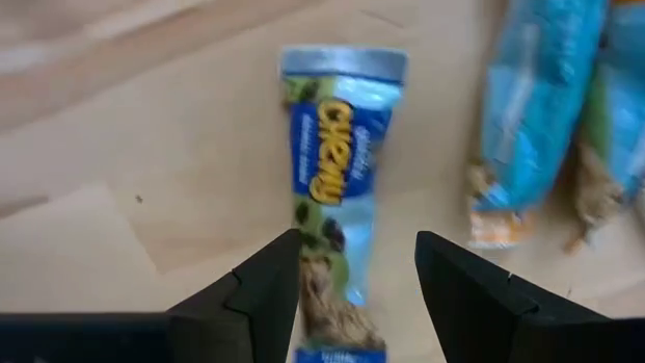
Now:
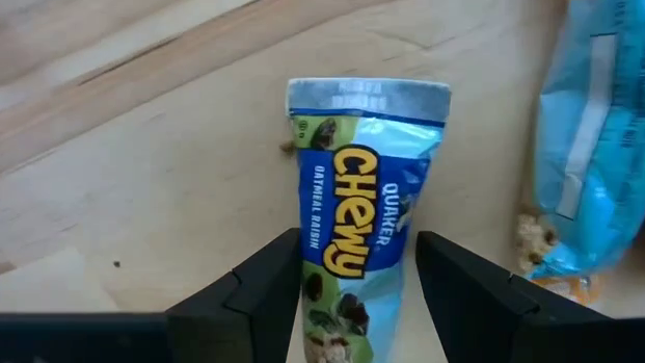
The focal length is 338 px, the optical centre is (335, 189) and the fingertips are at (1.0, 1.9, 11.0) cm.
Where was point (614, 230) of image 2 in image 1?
[537, 174]
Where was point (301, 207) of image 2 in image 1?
[291, 148]
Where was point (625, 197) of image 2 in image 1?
[545, 147]
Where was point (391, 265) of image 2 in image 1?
[362, 195]
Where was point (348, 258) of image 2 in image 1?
[329, 189]
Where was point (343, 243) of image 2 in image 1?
[325, 177]
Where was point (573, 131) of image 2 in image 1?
[508, 96]
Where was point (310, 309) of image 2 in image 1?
[299, 231]
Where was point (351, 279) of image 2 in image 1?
[331, 206]
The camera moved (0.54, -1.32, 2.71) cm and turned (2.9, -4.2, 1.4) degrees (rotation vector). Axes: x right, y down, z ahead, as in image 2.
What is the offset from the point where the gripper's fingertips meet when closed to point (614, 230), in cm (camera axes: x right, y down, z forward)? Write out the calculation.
Match in image 1: (537, 174)
Lens distortion: small
Without the rotation = (537, 174) rotated by (-2.9, 4.2, -1.4) degrees = (572, 185)
Parallax in y = 185 - 230 = -45 px
Pixels from centre = 185 - 189 = -4 px
Depth = (focal length * move down - pixels from centre * move ahead) / parallax = (338 * (-1.32) - (-4) * 2.71) / (-45) = (-446.16 - (-10.84)) / (-45) = -435.32 / (-45) = 9.7 cm
Right of the camera = (x - centre x) * depth / focal length = (614 - 335) * 9.7 / 338 = 8.0 cm
Down from the camera = (y - centre y) * depth / focal length = (230 - 189) * 9.7 / 338 = 1.2 cm
Offset = (right, down, depth) - fingertips = (8.0, 1.2, 9.7) - (1.0, 1.9, 11.0) = (7.0, -0.7, -1.3) cm
Would the fingertips close on that exact spot? no
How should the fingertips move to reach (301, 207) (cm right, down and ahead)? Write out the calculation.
Match in image 1: (291, 148)
Lens distortion: small
Without the rotation = (291, 148) rotated by (-2.9, 4.2, -1.4) degrees = (315, 166)
Parallax in y = 166 - 207 = -41 px
Pixels from centre = 166 - 189 = -23 px
Depth = (focal length * move down - pixels from centre * move ahead) / parallax = (338 * (-1.32) - (-23) * 2.71) / (-41) = (-446.16 - (-62.33)) / (-41) = -383.83 / (-41) = 9.4 cm
Right of the camera = (x - centre x) * depth / focal length = (301 - 335) * 9.4 / 338 = -0.9 cm
Down from the camera = (y - centre y) * depth / focal length = (207 - 189) * 9.4 / 338 = 0.5 cm
Offset = (right, down, depth) - fingertips = (-0.9, 0.5, 9.4) - (1.0, 1.9, 11.0) = (-1.9, -1.4, -1.6) cm
Would the fingertips close on that exact spot? no
